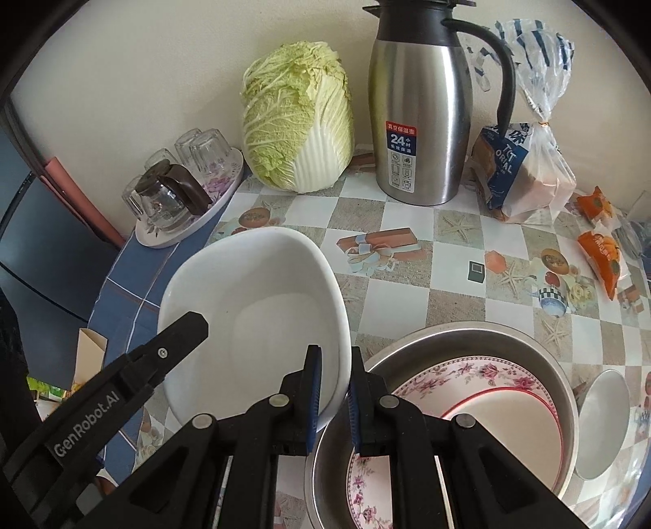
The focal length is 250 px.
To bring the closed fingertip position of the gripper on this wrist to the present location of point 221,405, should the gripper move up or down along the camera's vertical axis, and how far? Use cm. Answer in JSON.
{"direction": "down", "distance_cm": 3.4}

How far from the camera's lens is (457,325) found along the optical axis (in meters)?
0.174

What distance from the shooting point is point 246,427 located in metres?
0.062

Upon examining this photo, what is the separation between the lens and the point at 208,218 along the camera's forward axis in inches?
14.34

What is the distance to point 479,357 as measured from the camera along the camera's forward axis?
159 mm

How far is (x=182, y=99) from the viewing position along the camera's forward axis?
337mm

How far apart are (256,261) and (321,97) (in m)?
0.197

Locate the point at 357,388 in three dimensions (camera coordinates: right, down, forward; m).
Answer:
(0.010, 0.036, 0.084)

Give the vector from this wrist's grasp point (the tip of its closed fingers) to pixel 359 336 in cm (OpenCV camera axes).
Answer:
(2.8, 1.3, 11.4)

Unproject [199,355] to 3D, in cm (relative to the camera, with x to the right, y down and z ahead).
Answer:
(-8.2, 4.3, 13.8)

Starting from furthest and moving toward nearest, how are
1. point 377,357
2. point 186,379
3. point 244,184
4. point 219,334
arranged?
point 244,184, point 377,357, point 219,334, point 186,379

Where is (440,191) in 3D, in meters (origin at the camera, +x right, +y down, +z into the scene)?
(0.142, -0.123, 0.281)

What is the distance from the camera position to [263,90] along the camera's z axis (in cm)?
19.0

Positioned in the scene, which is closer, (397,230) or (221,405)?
(221,405)

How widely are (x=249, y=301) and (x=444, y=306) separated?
7.44 inches

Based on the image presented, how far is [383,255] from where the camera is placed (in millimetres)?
277

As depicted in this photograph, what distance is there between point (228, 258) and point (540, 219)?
367 mm

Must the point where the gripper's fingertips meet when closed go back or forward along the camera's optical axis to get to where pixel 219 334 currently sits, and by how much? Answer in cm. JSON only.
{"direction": "forward", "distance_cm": 2.4}

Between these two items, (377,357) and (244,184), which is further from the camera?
(244,184)

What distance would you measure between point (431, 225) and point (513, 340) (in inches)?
6.94

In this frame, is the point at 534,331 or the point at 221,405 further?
the point at 534,331

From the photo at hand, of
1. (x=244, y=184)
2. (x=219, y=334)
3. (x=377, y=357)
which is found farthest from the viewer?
(x=244, y=184)

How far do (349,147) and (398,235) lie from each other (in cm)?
13.2

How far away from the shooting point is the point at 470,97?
0.181m

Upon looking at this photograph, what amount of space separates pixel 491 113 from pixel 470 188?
0.133 m

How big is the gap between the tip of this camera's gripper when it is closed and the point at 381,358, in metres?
0.060

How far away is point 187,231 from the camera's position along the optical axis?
1.162 feet
